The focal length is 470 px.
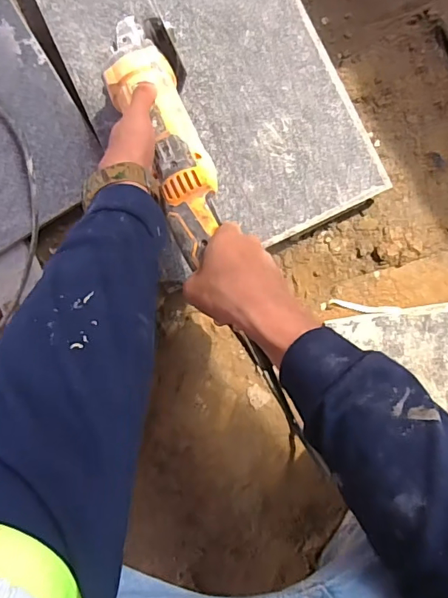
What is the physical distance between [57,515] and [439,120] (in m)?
0.582

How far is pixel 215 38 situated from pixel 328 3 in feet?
0.533

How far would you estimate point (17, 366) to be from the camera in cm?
25.0

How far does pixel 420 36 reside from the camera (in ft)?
1.817

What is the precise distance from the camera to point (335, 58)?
57.1cm

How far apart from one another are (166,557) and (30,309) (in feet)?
1.593

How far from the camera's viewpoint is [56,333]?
0.270m

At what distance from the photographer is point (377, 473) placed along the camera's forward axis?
0.284 meters

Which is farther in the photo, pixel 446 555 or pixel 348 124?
pixel 348 124

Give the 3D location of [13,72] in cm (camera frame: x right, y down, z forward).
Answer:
(-26.9, -29.1, 56.7)

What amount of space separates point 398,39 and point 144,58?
0.321m

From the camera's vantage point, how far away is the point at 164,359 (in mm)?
609

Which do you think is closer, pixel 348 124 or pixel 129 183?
pixel 129 183

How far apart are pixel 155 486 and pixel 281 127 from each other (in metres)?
0.487

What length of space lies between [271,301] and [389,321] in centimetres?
26.9

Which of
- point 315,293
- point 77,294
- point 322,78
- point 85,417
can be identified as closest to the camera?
point 85,417

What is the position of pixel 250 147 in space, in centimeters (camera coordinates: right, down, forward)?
(3.2, -18.3, 54.7)

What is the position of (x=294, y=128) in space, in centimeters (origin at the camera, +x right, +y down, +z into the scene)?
(8.4, -20.4, 54.1)

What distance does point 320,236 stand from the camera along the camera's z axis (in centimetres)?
58.5

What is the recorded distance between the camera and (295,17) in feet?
1.740

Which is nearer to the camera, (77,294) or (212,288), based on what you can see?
(77,294)

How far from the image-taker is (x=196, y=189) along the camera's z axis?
44.3cm

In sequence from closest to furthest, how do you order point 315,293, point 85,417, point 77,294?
point 85,417, point 77,294, point 315,293
